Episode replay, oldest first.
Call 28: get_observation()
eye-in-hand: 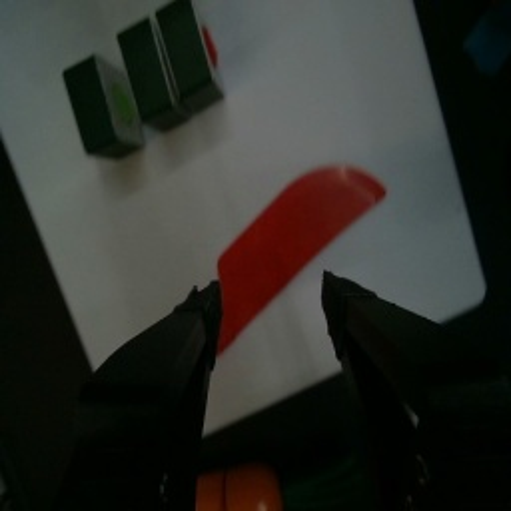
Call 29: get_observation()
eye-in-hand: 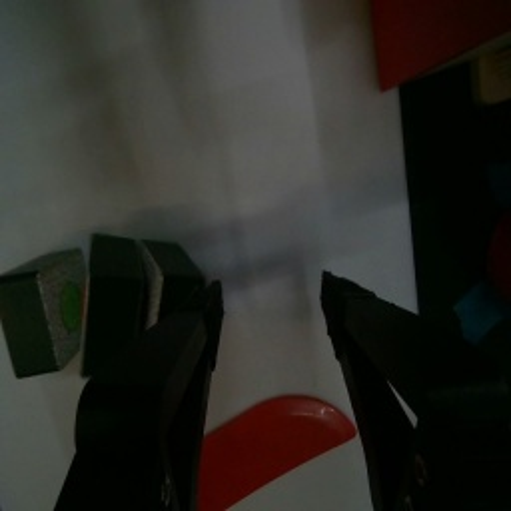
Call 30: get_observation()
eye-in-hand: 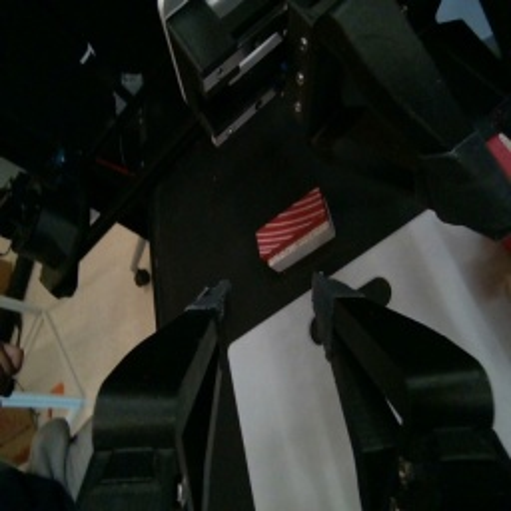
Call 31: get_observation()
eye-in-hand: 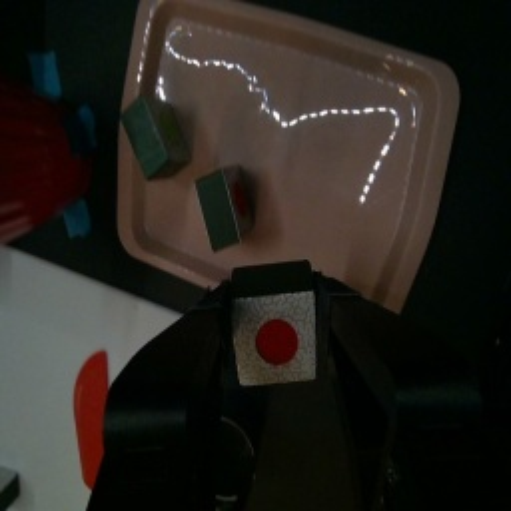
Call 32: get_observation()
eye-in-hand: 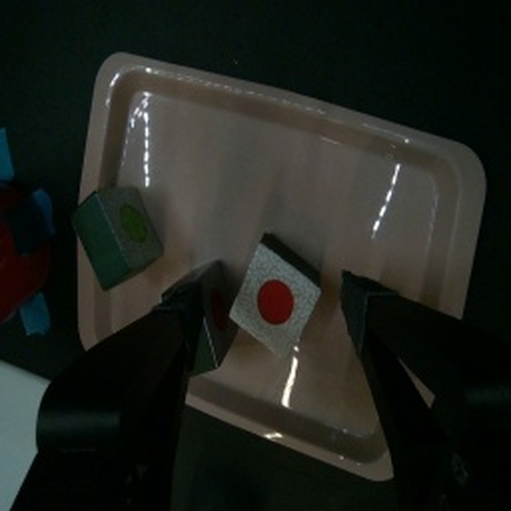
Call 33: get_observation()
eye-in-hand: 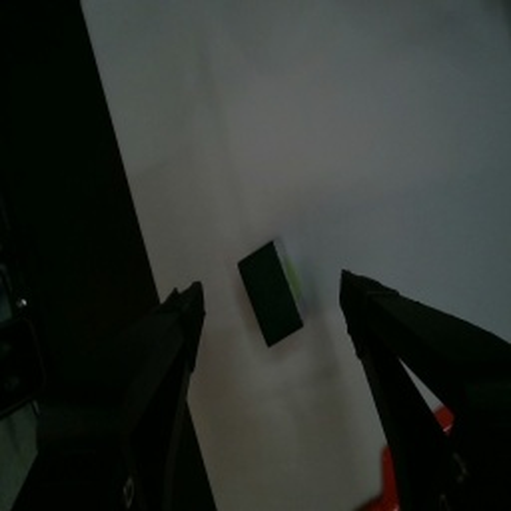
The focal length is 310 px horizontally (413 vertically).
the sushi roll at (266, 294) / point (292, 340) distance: 1.3 in
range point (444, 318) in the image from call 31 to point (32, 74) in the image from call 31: 13.3 in
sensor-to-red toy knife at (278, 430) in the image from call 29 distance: 7.4 in
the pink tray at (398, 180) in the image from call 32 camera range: 6.5 in
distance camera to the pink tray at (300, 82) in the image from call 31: 8.2 in
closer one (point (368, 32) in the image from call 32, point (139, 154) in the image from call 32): point (368, 32) in the image from call 32
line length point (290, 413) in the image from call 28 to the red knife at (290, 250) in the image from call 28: 3.5 in
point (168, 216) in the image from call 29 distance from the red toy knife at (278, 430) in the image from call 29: 4.5 in
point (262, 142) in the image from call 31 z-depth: 8.6 in
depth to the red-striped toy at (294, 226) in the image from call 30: 12.2 in
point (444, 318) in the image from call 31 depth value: 8.5 in
